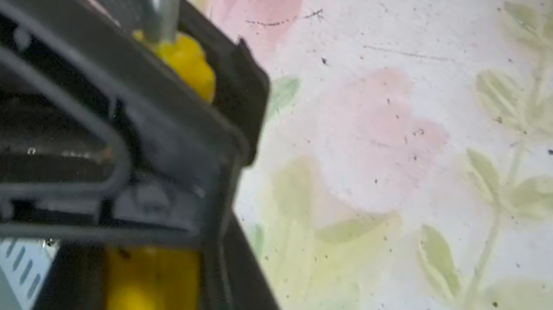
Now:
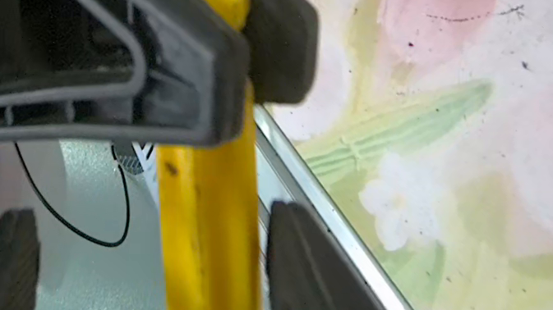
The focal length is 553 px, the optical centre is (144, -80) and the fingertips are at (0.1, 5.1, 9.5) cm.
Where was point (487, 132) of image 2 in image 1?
[296, 122]
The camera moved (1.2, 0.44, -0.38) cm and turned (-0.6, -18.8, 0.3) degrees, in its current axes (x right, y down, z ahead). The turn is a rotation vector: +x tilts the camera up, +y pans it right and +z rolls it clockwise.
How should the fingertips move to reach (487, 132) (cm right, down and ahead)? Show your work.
In image 1: (296, 122)
Lens distortion: small
Corrected for the turn = (296, 122) rotated by (0.6, 18.8, -0.3) degrees = (519, 147)
Parallax in x = 519 − 487 = 32 px
Pixels from centre = 519 − 144 = 375 px
Depth = (focal length × move right − pixels from centre × move ahead) / parallax = (553 × 1.2 − 375 × (-0.38)) / 32 = (663.6 − (-142.5)) / 32 = 806.1 / 32 = 25.2 cm
Right of the camera ≈ 15.7 cm
Down from the camera ≈ 9.0 cm
Offset = (right, down, depth) − fingertips = (15.7, 9.0, 25.2) − (0.1, 5.1, 9.5) = (15.6, 3.9, 15.7) cm
Between the fingers? no
